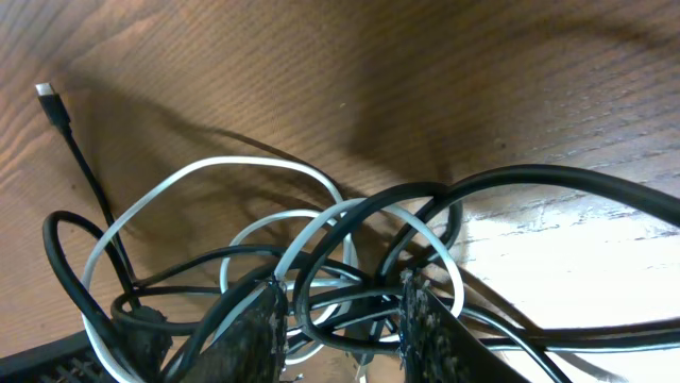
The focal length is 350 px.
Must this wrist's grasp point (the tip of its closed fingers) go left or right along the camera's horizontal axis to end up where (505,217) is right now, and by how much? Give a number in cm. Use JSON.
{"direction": "right", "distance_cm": 6.0}

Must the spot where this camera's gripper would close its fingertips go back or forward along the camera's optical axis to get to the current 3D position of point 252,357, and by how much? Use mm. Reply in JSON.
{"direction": "back", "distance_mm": 26}

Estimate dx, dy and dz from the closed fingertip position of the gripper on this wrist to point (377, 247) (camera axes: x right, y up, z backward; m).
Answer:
(0.018, 0.010, -0.053)

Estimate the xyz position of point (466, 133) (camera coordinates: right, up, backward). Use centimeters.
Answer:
(4.5, 1.9, -11.9)

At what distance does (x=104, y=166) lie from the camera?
0.225 m

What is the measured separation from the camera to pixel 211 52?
15.9cm

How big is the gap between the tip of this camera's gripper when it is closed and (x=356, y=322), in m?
0.048

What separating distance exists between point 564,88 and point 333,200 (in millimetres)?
92

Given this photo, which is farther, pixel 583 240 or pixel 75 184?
pixel 75 184

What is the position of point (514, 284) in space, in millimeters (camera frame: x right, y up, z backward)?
(66, -35, -126)

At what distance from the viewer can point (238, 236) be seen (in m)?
0.179

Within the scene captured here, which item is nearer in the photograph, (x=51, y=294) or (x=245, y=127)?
(x=245, y=127)

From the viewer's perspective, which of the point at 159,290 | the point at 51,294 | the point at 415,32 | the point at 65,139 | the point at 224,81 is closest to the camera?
the point at 415,32

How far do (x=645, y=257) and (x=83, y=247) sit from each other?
0.343m

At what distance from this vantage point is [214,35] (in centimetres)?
15.6

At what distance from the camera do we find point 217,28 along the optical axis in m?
0.154

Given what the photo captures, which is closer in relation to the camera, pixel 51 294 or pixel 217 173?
pixel 217 173

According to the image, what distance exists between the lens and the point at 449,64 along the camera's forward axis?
0.115 metres

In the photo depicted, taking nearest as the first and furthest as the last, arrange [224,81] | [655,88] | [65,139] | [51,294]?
[655,88]
[224,81]
[65,139]
[51,294]

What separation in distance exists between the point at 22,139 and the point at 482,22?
334 millimetres

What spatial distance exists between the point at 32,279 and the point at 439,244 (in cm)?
41.4

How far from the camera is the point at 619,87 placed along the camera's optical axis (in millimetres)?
97

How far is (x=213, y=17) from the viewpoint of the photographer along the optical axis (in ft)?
0.502

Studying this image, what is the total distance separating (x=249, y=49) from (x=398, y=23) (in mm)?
67

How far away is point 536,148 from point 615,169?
0.073ft

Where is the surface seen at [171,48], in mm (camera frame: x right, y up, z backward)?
(-82, 70, -169)

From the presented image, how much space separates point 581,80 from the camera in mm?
100
